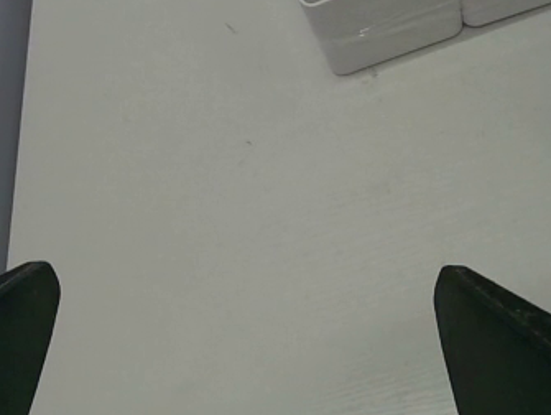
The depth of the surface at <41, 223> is 47.2 centimeters.
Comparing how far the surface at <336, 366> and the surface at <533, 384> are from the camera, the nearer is the surface at <533, 384>.
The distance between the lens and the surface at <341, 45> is 41.3 centimeters.
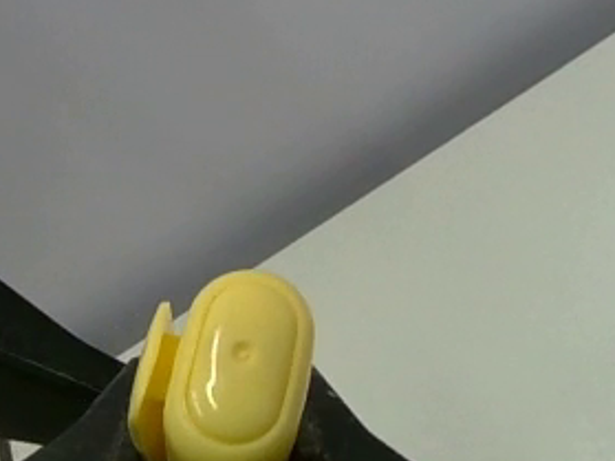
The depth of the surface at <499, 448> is 46.1 centimeters.
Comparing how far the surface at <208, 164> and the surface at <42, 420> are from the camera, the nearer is the surface at <42, 420>.
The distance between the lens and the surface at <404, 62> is 59.0 centimeters.
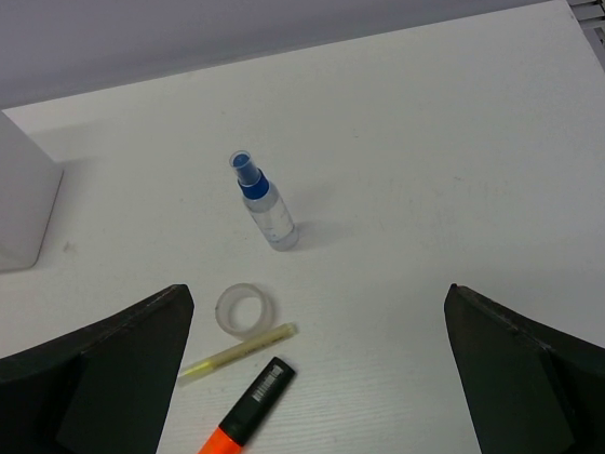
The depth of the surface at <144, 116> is 57.4 centimeters.
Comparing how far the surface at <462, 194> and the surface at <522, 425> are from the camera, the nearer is the surface at <522, 425>.
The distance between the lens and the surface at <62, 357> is 8.4 centimeters.
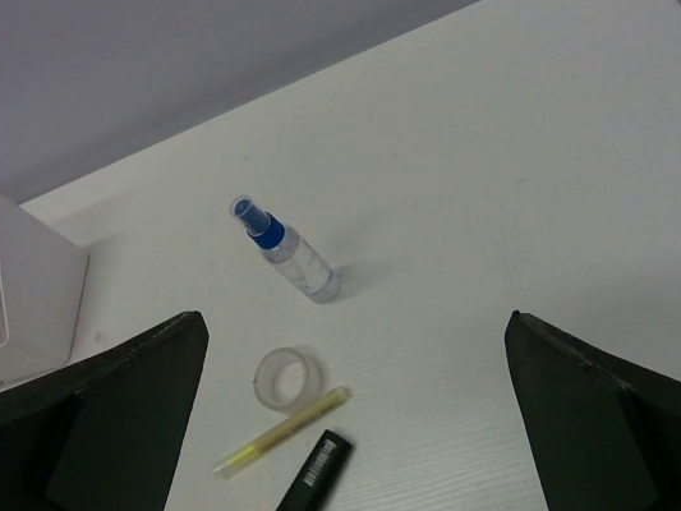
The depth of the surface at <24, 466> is 7.2 centimeters.
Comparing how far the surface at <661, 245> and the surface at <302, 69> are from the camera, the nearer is the surface at <661, 245>.
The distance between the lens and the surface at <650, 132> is 38.2 centimeters.
